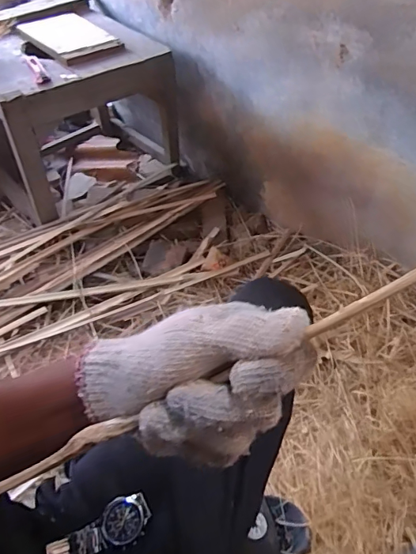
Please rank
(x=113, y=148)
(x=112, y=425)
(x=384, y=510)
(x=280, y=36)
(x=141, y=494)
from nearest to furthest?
1. (x=112, y=425)
2. (x=141, y=494)
3. (x=384, y=510)
4. (x=280, y=36)
5. (x=113, y=148)

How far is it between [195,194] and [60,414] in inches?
41.49

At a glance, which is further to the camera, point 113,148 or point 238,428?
point 113,148

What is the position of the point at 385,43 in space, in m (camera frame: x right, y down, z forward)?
(0.315, -0.415, 0.746)

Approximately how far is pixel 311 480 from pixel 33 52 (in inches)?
45.67

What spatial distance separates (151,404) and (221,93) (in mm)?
1111

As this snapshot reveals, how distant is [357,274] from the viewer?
1.092 meters

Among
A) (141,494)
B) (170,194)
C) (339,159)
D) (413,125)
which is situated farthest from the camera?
(170,194)

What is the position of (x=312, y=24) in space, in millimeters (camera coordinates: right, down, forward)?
(203, -494, 830)

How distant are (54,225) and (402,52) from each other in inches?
37.95

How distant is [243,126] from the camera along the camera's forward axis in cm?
111.2

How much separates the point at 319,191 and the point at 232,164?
11.49 inches

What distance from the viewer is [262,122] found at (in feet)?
3.522

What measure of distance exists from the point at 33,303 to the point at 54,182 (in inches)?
22.35

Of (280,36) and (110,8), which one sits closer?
(280,36)

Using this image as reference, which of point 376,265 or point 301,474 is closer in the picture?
point 301,474

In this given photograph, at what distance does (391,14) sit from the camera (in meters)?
0.706

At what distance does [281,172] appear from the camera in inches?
45.77

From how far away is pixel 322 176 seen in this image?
1064mm

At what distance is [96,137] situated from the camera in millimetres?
1659

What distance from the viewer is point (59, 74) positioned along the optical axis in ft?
3.489

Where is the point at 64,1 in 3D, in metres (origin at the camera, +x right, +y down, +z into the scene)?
(-0.439, -0.853, 1.364)

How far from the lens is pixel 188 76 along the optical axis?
1.251 meters
